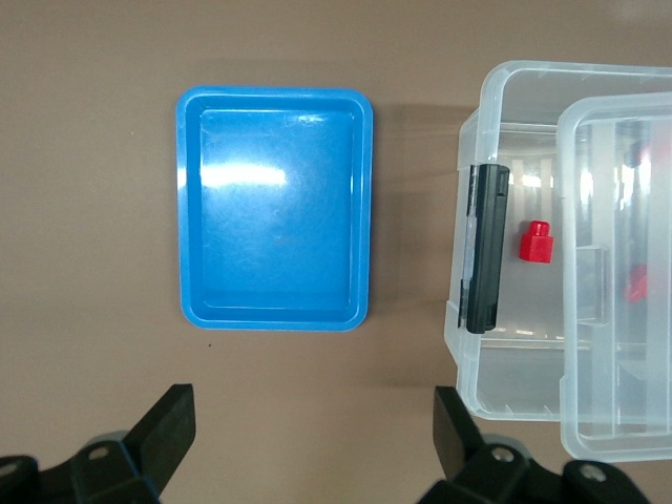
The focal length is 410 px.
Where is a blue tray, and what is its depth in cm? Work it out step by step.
Pixel: (274, 162)
Endpoints: (270, 329), (275, 89)
Size in the image = sqrt((275 - 270)**2 + (329 - 89)**2) = 240 px
Real size ~ 33.0 cm
Distance = focal length * real size / size in the image = 410 * 33.0 / 240 = 56.4 cm
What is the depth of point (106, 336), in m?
0.609
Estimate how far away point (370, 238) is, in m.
0.595
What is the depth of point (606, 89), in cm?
43.3
